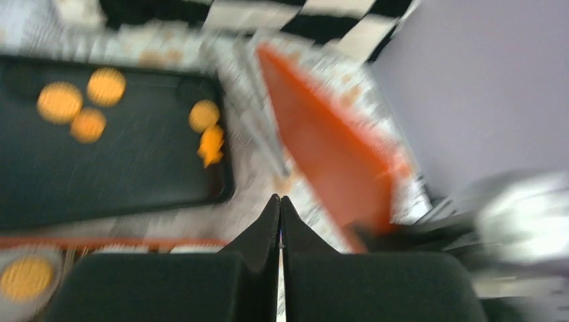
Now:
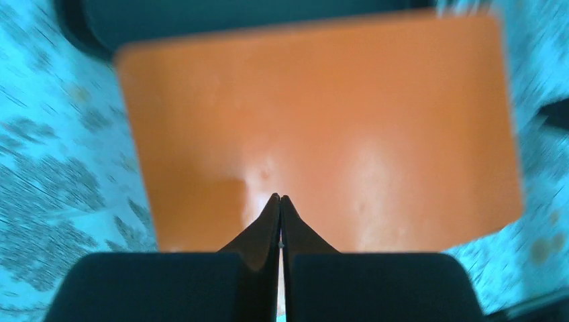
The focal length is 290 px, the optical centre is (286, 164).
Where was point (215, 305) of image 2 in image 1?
on the gripper
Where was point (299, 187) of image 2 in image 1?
hidden
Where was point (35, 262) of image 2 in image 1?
out of view
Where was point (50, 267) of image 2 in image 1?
out of view
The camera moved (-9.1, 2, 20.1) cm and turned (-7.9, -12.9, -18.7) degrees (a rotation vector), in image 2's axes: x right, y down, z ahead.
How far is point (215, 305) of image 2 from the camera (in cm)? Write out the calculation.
Same point in image 1: it moves with the camera, so can't triangulate
Estimated depth ≈ 3.0 cm
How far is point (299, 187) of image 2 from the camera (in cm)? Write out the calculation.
Same point in image 1: hidden, so can't triangulate
Estimated depth ≈ 20.6 cm
